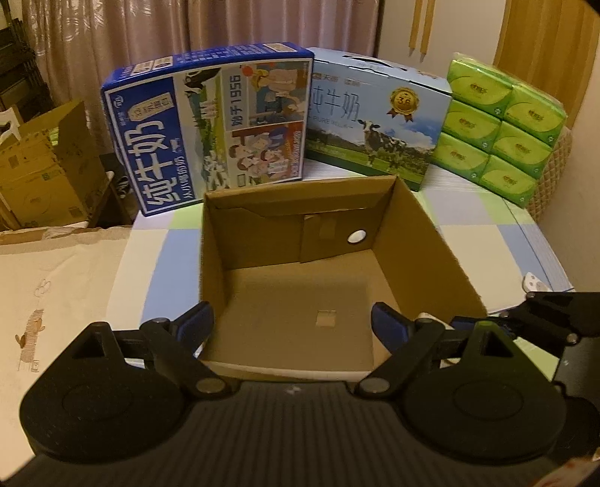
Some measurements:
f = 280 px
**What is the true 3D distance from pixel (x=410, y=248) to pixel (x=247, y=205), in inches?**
That's roughly 7 in.

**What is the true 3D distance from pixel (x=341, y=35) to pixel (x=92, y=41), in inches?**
That's roughly 49 in.

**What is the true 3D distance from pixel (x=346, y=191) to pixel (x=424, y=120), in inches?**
That's roughly 9 in.

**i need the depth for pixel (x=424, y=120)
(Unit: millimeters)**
379 mm from the camera.

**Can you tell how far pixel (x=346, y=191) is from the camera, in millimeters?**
288 mm or so.

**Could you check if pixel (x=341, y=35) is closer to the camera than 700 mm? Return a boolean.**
false

